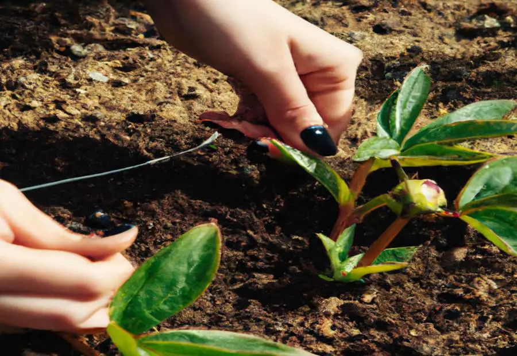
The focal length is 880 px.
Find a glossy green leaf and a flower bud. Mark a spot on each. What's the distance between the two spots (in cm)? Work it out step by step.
Glossy green leaf: at (425, 161), depth: about 55.3 cm
Flower bud: at (419, 197), depth: about 50.2 cm
Difference across the image: about 2.5 cm
Depth difference = 55.3 - 50.2 = 5.1 cm
Total distance = sqrt(difference across the image^2 + depth difference^2) = sqrt(2.5^2 + 5.1^2) = 5.7 cm
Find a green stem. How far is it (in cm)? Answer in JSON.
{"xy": [383, 242], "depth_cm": 54.0}
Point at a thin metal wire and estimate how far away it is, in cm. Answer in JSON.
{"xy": [127, 168], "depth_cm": 62.2}
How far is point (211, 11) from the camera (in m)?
0.580
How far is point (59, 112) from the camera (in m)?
0.675
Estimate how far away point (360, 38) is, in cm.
77.7
